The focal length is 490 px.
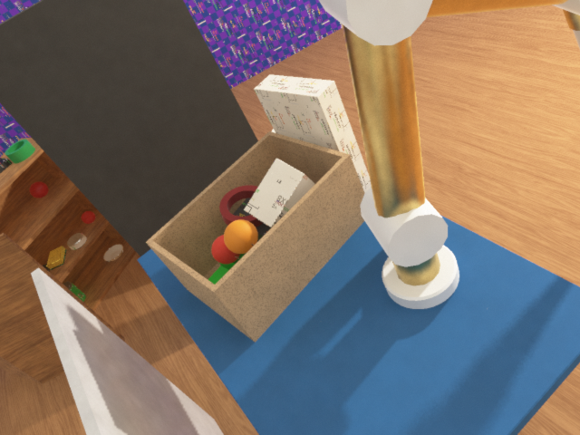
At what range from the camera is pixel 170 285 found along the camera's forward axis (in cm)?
117.7

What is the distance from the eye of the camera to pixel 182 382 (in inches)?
74.67

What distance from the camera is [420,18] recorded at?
0.55 metres

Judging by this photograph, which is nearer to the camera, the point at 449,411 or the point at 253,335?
the point at 449,411

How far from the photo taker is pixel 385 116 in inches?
25.15

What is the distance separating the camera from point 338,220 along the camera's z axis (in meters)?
1.02

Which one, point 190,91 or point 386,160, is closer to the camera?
point 386,160

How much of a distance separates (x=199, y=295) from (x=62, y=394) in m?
1.41

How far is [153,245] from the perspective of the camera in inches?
40.16

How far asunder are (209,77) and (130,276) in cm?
129.3

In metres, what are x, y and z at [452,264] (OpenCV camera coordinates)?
(0.292, 0.084, 0.867)

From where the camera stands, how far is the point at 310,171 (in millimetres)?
1136

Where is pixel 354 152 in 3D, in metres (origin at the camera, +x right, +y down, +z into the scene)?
(0.143, -0.143, 1.073)

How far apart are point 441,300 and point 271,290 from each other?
1.045 feet

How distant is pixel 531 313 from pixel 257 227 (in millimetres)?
553

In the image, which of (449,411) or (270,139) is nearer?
(449,411)

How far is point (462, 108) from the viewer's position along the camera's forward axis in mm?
2406
